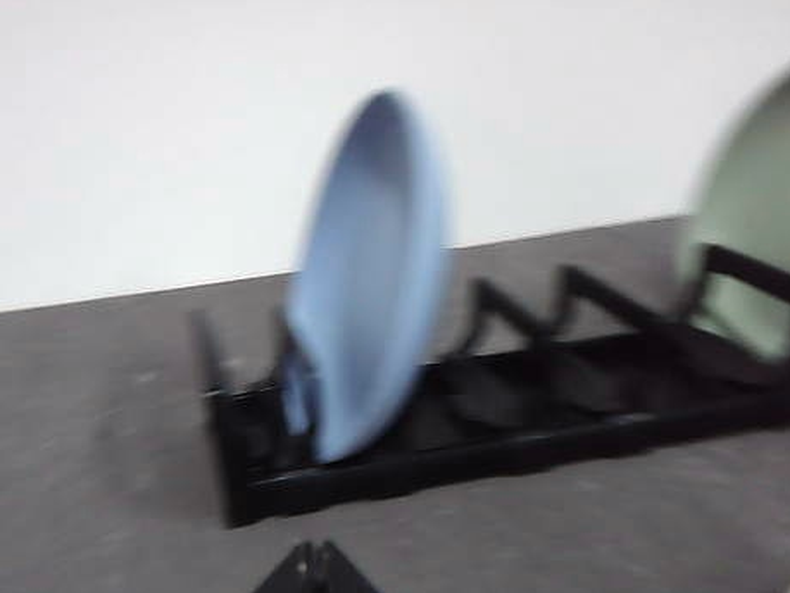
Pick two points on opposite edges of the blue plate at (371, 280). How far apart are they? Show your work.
Actual size ~ 17.5 cm
Edge pixels: (323, 462), (412, 109)
Size in the image = sqrt((412 - 323)**2 + (462 - 109)**2) = 364 px
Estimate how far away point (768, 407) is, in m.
0.442
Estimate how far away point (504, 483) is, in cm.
42.0
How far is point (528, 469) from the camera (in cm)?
42.5
